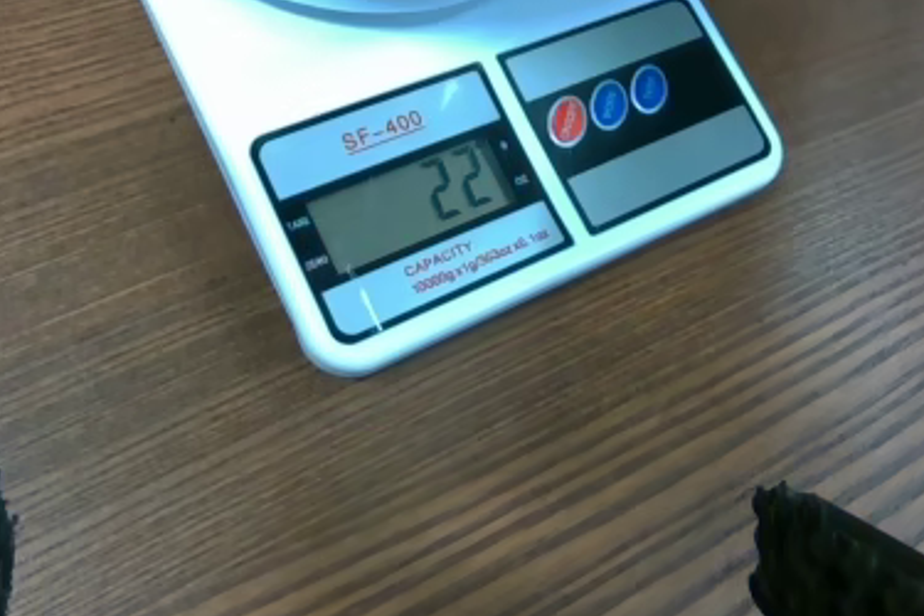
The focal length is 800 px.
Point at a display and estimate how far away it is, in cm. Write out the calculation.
Position in the image: (429, 195)
Edge pixels: (323, 240), (500, 165)
Size in the image = sqrt((500 - 323)^2 + (240 - 165)^2) = 192 px
Actual size ≈ 5.1 cm
Distance from the camera = focal length * actual size / size in the image = 800 * 5.1 / 192 = 21.2 cm
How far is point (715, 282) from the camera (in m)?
0.232
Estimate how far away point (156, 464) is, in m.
0.187
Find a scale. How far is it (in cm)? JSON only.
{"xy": [479, 117], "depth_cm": 21.3}
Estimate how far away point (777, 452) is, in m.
0.216
